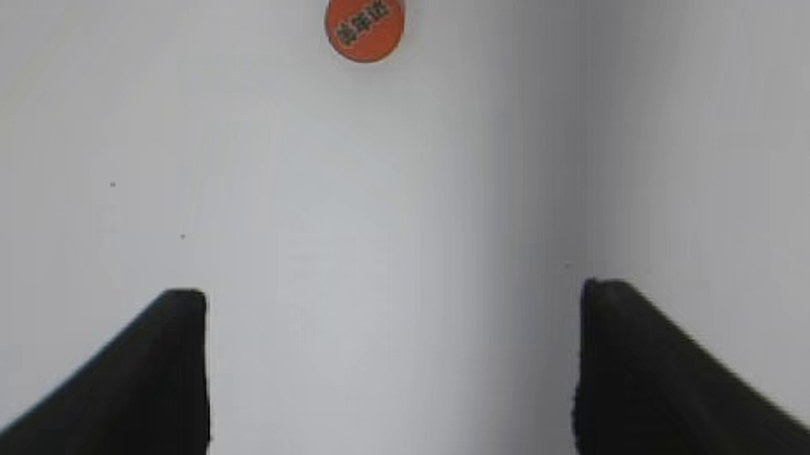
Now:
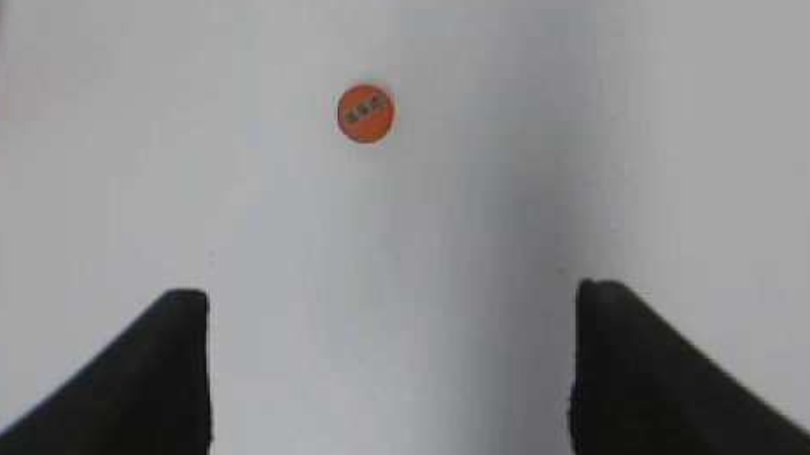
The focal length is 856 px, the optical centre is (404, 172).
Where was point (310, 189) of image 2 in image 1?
[299, 132]
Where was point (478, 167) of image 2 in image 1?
[525, 87]
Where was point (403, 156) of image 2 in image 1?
[421, 79]
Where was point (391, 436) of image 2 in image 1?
[425, 424]
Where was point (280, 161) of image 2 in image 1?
[255, 96]
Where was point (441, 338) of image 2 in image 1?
[482, 311]
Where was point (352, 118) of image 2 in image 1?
[347, 37]
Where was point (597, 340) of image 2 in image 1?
on the gripper
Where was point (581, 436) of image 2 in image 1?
on the gripper
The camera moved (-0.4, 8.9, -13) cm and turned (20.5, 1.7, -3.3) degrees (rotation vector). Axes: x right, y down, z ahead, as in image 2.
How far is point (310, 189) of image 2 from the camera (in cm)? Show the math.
Same point in image 1: (299, 132)
Lens distortion: small
Without the rotation = (299, 132) rotated by (-20.5, -1.7, 3.3) degrees = (261, 440)
Parallax in y = 440 - 189 = 251 px
Pixels from centre = 440 - 172 = 268 px
Depth = (focal length * move down - pixels from centre * move ahead) / parallax = (856 * 8.9 - 268 * (-13)) / 251 = (7618.4 - (-3484)) / 251 = 11102.4 / 251 = 44.2 cm
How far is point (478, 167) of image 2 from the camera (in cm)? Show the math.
Same point in image 1: (525, 87)
Lens distortion: small
Without the rotation = (525, 87) rotated by (-20.5, -1.7, 3.3) degrees = (498, 405)
Parallax in y = 405 - 167 = 238 px
Pixels from centre = 405 - 172 = 233 px
Depth = (focal length * move down - pixels from centre * move ahead) / parallax = (856 * 8.9 - 233 * (-13)) / 238 = (7618.4 - (-3029)) / 238 = 10647.4 / 238 = 44.7 cm
